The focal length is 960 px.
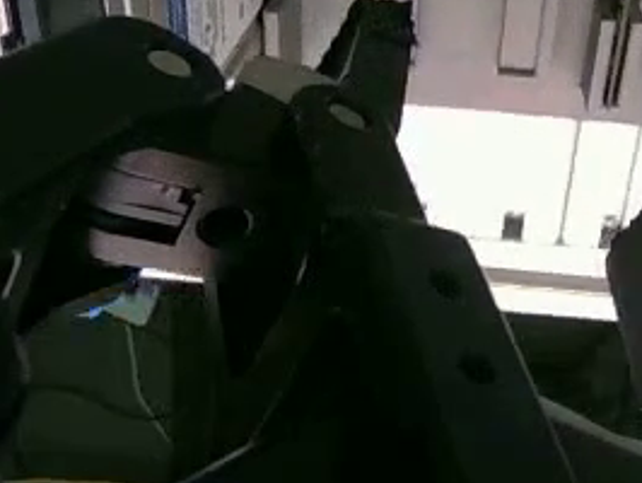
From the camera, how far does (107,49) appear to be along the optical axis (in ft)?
0.34

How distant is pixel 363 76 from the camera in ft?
0.42

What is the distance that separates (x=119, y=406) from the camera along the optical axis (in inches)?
63.03

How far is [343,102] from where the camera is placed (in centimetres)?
11.6

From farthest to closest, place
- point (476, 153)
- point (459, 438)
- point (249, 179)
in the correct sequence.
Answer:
point (476, 153)
point (249, 179)
point (459, 438)

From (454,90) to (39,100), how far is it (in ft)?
0.86

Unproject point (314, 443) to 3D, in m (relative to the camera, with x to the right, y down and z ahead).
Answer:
(0.000, 0.016, 0.079)

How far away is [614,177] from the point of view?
36.0cm

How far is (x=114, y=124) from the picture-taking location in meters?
0.09

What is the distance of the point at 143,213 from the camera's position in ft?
0.34

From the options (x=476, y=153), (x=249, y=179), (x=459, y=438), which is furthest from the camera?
(x=476, y=153)

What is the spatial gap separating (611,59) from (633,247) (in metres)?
0.17

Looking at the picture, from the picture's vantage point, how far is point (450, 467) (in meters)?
0.07

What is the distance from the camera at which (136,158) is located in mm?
100

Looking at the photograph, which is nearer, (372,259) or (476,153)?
(372,259)

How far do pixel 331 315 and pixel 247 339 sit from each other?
0.049 ft

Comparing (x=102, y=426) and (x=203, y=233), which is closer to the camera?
(x=203, y=233)

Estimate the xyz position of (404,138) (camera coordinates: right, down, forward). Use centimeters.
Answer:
(3.2, -3.9, 36.6)

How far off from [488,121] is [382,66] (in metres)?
0.23

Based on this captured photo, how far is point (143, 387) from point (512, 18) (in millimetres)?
1331

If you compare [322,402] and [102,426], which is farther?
[102,426]

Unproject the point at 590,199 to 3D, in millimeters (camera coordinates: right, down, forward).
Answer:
(106, -17, 367)

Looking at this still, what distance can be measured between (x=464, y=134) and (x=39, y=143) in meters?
0.28
